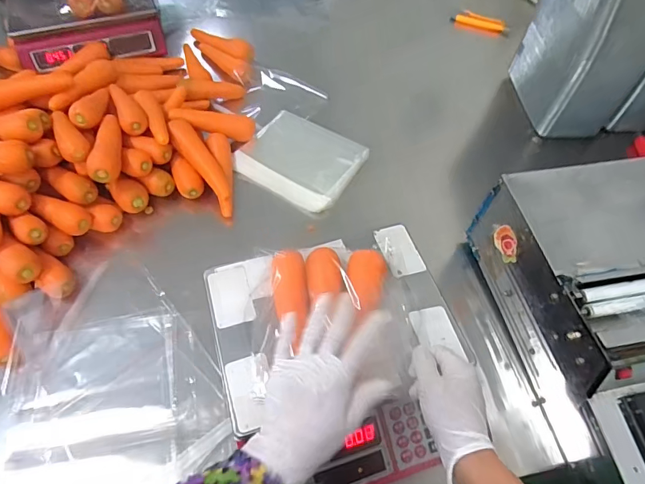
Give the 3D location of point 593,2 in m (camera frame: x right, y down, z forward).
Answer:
(0.434, -0.385, 0.704)

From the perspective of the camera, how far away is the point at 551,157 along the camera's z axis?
0.920 m

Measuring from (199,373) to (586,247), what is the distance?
54.5cm

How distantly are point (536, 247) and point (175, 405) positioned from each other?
20.55 inches

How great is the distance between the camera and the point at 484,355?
2.085 ft

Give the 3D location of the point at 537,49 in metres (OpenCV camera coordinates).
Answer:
(0.428, -0.385, 0.872)

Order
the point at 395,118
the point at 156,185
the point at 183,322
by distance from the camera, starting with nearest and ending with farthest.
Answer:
1. the point at 183,322
2. the point at 156,185
3. the point at 395,118

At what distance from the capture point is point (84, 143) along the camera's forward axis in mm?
670

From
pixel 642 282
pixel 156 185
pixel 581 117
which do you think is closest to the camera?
pixel 642 282

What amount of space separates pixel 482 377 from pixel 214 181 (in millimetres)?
527

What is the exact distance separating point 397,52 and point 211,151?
1021mm

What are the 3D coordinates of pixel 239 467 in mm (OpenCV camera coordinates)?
(-69, 187, 352)

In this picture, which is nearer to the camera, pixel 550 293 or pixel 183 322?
pixel 550 293

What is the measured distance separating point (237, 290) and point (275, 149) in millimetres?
378

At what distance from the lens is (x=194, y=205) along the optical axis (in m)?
0.812

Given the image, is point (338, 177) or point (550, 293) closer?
point (550, 293)

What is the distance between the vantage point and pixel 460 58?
1448mm

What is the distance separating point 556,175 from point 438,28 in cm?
102.9

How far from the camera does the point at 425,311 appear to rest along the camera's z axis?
1.816 feet

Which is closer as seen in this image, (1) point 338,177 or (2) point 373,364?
(2) point 373,364

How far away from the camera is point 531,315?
0.602m

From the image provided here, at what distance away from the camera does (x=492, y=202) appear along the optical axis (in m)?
0.651

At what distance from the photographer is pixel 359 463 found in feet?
1.641
